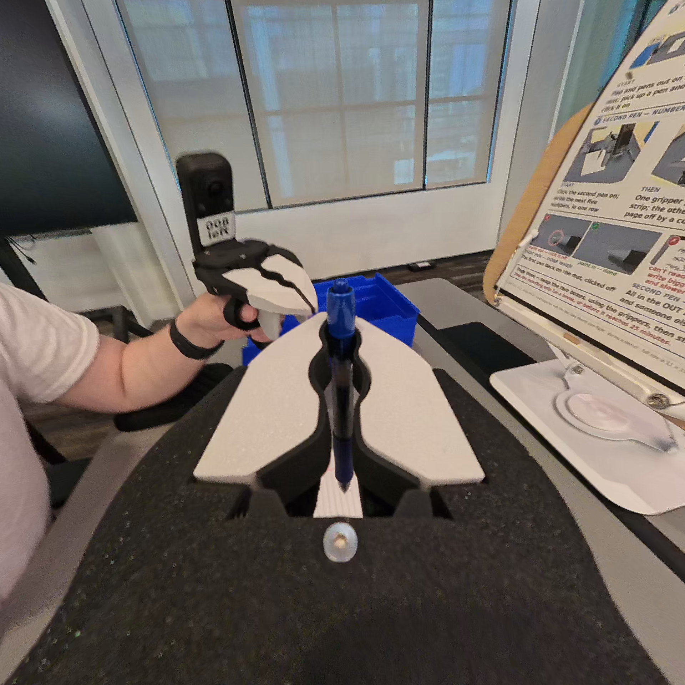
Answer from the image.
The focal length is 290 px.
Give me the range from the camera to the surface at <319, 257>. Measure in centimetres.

About 294 cm from the camera.

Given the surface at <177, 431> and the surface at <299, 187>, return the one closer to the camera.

The surface at <177, 431>, I think.

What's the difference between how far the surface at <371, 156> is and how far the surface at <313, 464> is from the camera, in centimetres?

Around 261 cm deeper.

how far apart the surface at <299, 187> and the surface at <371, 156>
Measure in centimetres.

Close to 73 cm.

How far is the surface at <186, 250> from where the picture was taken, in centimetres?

Roughly 263 cm.

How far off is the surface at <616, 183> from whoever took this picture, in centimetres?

It's 27 cm away.

